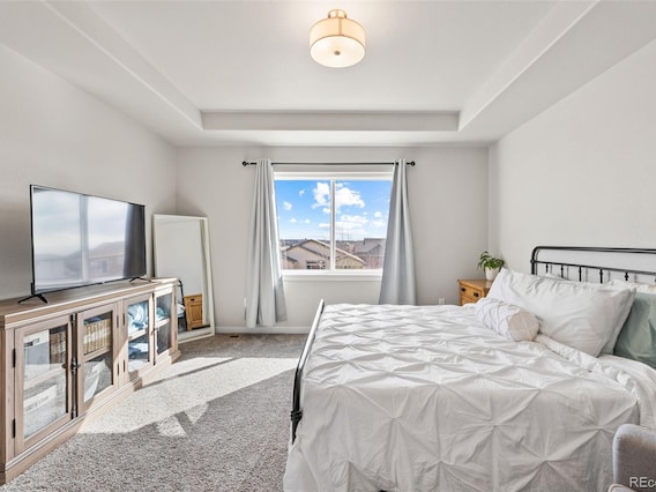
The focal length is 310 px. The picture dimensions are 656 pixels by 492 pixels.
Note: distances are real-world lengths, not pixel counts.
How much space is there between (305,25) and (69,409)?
2.96m

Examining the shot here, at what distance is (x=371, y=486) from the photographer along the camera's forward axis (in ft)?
4.22

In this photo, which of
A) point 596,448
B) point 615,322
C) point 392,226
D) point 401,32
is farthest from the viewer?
point 392,226

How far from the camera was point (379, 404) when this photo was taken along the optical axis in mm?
1314

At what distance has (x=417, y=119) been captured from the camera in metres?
3.52

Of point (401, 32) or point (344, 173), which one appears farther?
point (344, 173)

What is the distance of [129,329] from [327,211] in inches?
104

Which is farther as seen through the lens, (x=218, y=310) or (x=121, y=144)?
(x=218, y=310)

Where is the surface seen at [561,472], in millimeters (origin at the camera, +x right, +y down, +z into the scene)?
(927, 899, 1222)

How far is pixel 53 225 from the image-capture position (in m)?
2.12

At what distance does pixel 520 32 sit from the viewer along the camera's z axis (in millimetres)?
2121

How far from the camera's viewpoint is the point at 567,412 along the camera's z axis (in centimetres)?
124

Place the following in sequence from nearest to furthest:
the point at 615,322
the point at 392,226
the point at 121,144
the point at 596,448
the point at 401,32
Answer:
the point at 596,448 < the point at 615,322 < the point at 401,32 < the point at 121,144 < the point at 392,226

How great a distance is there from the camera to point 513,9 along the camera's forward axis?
75.4 inches

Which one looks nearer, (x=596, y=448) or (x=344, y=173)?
(x=596, y=448)

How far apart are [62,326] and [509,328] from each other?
9.13 ft

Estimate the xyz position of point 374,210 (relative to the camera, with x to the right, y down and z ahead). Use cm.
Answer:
(65, -49, 433)

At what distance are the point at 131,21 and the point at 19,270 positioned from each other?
1.82 meters

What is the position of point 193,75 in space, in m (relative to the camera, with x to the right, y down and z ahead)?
(-1.17, -1.49, 2.78)

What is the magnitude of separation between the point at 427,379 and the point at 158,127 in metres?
3.71

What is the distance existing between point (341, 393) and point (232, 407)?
143cm

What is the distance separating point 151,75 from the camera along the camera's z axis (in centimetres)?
263

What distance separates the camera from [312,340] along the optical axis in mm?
1897
